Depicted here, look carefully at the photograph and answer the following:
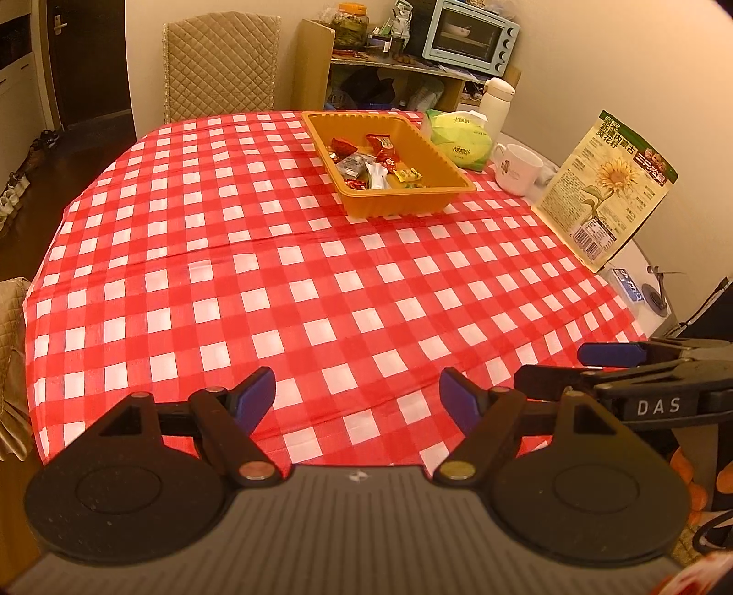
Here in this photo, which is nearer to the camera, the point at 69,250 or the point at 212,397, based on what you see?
the point at 212,397

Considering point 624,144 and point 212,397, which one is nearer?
point 212,397

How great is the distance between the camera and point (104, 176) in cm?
43.0

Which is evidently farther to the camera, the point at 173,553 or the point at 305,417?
the point at 305,417

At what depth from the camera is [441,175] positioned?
50.7 cm

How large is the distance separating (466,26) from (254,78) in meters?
0.851

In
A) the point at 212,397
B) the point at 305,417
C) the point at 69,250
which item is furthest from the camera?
the point at 69,250

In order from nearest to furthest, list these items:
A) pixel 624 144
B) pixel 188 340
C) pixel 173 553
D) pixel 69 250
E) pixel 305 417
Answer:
pixel 173 553
pixel 305 417
pixel 188 340
pixel 69 250
pixel 624 144

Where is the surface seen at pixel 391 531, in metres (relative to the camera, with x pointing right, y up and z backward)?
(0.005, -0.038, -0.045)

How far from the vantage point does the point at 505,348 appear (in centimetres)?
34.9

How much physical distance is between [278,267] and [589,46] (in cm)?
132.8

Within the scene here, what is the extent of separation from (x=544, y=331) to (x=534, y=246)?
171 mm

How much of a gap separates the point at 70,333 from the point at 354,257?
1.114 ft

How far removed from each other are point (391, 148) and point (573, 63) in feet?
3.336

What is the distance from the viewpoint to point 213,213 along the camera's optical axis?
41.4 cm

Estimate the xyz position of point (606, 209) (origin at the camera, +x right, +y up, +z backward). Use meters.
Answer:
(0.410, 0.135, -0.443)

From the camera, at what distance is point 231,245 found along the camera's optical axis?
0.379m

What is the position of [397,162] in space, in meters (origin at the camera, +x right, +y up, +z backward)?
(0.071, 0.233, -0.583)

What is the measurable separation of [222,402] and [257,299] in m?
0.252

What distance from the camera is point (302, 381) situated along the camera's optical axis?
0.292 m

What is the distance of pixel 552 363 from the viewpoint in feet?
1.139

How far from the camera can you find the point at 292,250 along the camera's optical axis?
1.281 ft

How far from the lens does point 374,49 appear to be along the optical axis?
105.3cm
